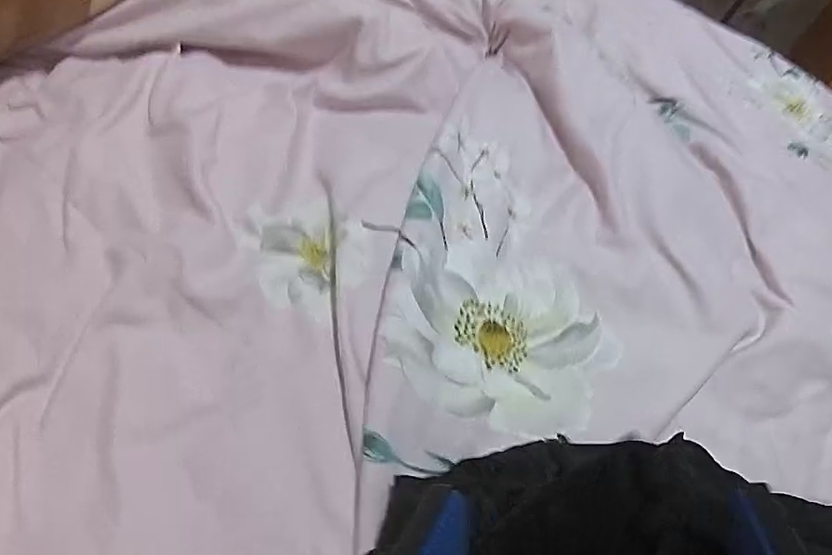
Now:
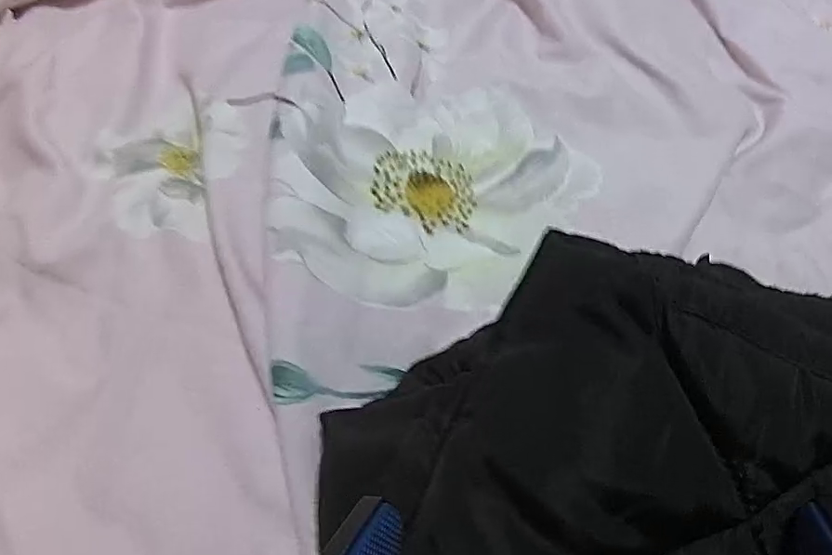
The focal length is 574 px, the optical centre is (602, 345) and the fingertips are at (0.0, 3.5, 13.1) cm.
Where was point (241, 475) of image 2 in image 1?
[321, 498]
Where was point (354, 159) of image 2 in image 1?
[447, 299]
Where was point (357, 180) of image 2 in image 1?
[446, 316]
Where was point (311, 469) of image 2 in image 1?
[379, 510]
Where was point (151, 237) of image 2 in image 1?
[285, 309]
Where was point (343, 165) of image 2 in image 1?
[439, 303]
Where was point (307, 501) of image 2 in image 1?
[368, 529]
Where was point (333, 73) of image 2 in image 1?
[442, 223]
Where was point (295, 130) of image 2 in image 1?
[411, 267]
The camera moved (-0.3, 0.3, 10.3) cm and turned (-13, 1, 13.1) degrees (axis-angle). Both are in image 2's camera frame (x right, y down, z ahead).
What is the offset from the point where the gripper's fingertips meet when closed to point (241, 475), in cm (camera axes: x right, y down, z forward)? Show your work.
Same point in image 1: (321, 498)
Lens distortion: too large to triangulate
Estimated depth ≈ 18.2 cm
Right of the camera ≈ -13.7 cm
Down from the camera ≈ 4.9 cm
From the fingertips = (right, down, depth) − fingertips = (-13.7, 4.9, 18.2) − (0.0, 3.5, 13.1) = (-13.7, 1.4, 5.1) cm
Is that point where the fingertips would close? no
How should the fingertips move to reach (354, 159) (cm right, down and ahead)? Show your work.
Same point in image 1: (447, 299)
Lens distortion: too large to triangulate
Estimated depth ≈ 24.9 cm
Right of the camera ≈ -12.0 cm
Down from the camera ≈ -9.0 cm
From the fingertips = (right, down, depth) − fingertips = (-12.0, -9.0, 24.9) − (0.0, 3.5, 13.1) = (-12.0, -12.5, 11.8) cm
Is that point where the fingertips would close? no
